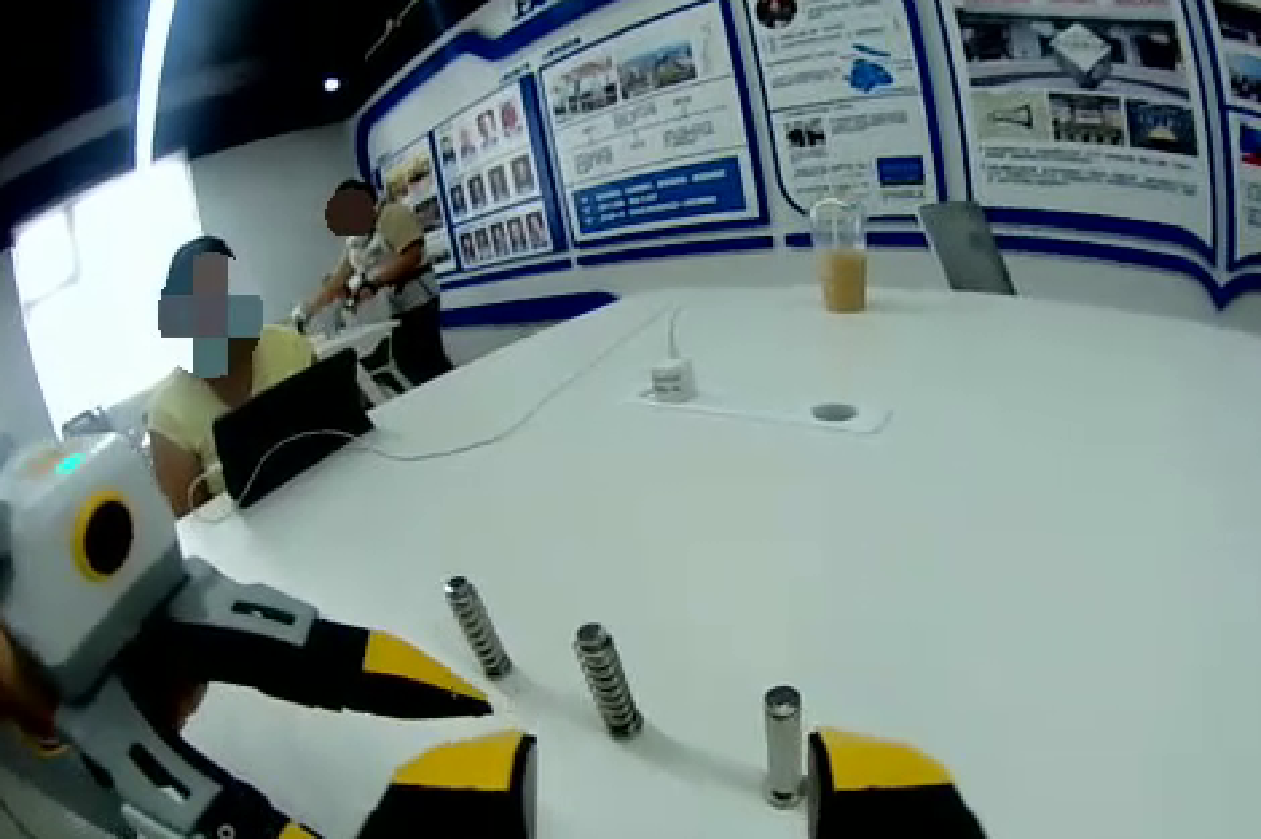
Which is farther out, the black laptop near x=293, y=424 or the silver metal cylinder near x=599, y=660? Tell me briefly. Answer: The more distant is the black laptop.
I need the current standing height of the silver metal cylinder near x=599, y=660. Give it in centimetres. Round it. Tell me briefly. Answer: It stands 6 centimeters high.
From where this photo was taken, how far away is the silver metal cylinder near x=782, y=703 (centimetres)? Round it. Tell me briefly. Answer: Looks like 16 centimeters.
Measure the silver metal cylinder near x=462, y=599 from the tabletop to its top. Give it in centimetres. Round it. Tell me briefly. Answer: I'd say 6 centimeters.
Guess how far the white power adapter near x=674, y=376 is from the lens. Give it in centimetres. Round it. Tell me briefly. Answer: Around 55 centimeters.
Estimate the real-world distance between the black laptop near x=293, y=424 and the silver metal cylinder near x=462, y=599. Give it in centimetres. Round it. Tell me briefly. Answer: Estimated: 54 centimeters.
